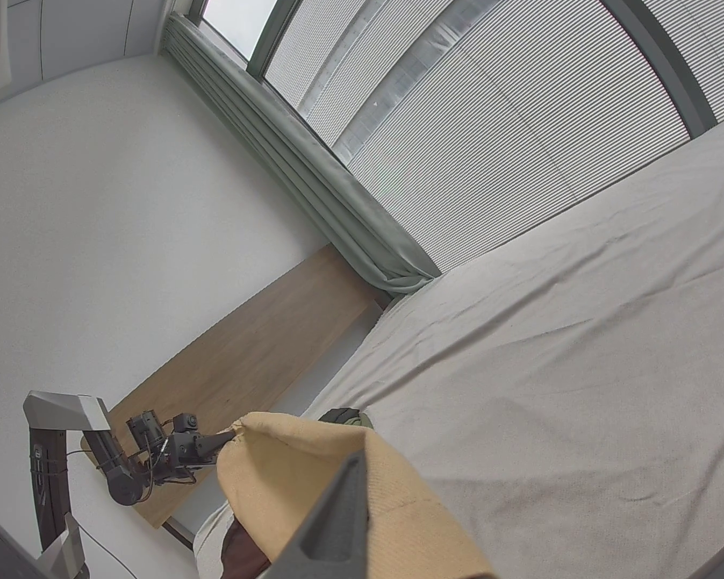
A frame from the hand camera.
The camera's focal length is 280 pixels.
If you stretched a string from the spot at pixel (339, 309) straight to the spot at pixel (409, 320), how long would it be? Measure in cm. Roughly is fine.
41

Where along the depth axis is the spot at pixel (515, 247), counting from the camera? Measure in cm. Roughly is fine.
93

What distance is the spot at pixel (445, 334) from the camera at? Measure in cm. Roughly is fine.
75

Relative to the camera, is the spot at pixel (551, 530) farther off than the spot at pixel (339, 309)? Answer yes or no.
No.

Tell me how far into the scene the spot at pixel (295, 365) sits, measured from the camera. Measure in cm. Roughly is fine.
113

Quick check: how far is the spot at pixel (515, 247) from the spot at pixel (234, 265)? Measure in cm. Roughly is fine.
118

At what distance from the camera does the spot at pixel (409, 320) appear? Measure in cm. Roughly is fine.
108

